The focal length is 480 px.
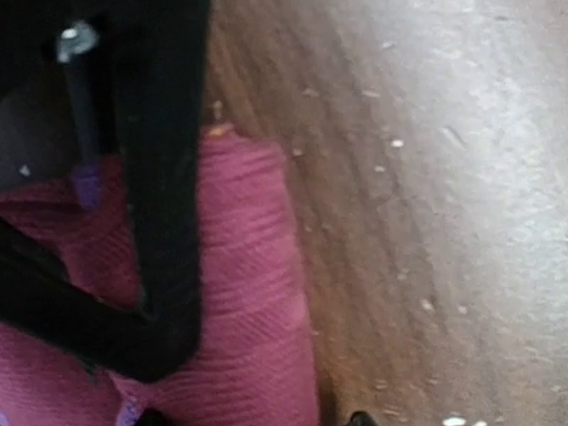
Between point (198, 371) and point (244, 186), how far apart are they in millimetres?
35

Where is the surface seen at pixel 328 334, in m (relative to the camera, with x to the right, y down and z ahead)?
(0.010, 0.027, 0.105)

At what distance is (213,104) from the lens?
0.101 m

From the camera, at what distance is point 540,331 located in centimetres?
10.1

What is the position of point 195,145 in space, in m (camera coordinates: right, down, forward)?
(-0.014, -0.010, 0.072)

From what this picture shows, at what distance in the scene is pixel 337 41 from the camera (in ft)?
0.318

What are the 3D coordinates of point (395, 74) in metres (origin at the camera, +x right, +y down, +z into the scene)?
(0.024, -0.029, 0.097)

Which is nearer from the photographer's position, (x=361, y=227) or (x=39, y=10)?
(x=39, y=10)

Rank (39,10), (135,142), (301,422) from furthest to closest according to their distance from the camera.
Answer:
(301,422), (135,142), (39,10)

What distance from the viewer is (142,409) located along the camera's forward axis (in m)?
0.087

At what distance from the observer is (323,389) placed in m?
0.107

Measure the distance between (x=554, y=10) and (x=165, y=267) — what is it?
0.100 metres

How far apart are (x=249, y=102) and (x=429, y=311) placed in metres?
0.061

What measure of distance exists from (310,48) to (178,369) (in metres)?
0.070

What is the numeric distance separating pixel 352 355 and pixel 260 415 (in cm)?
2.9

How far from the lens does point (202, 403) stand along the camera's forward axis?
0.083 metres

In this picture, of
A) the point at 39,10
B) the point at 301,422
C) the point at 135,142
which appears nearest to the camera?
the point at 39,10

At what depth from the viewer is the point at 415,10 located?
0.095m

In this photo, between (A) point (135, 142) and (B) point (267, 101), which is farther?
(B) point (267, 101)

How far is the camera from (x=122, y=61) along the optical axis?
2.30 inches

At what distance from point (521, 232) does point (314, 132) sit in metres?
0.052

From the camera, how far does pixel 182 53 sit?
62 millimetres
